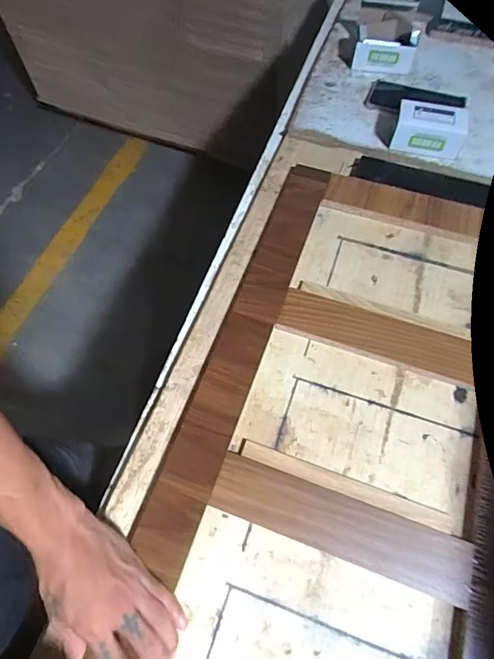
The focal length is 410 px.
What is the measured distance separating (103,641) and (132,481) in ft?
0.483

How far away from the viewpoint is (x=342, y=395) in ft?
1.663

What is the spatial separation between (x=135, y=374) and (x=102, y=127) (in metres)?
1.161

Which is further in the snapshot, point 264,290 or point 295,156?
point 295,156

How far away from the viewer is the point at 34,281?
1620mm

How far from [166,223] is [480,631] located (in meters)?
1.629

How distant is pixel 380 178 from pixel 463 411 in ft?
1.262

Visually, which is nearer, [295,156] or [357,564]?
[357,564]

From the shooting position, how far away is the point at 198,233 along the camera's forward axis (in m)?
1.703

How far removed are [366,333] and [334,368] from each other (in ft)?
0.206

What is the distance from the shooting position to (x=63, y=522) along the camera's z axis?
1.193ft

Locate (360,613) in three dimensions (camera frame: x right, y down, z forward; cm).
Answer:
(11.2, 28.0, 40.6)

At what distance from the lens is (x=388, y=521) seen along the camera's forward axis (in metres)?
0.431

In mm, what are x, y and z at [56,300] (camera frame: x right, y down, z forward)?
(-721, -109, 1558)

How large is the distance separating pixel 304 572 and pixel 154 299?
51.00 inches

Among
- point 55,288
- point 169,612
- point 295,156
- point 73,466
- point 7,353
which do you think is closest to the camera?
point 169,612

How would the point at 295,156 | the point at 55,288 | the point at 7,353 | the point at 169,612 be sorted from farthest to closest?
the point at 55,288 → the point at 7,353 → the point at 295,156 → the point at 169,612

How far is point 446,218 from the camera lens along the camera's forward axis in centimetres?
62.1

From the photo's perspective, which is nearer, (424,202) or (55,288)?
(424,202)

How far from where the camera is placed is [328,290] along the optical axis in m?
0.570

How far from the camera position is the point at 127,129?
5.942 feet

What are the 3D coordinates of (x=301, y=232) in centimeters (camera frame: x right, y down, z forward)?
(7.9, -14.1, 59.7)

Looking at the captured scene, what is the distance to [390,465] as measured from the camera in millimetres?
468
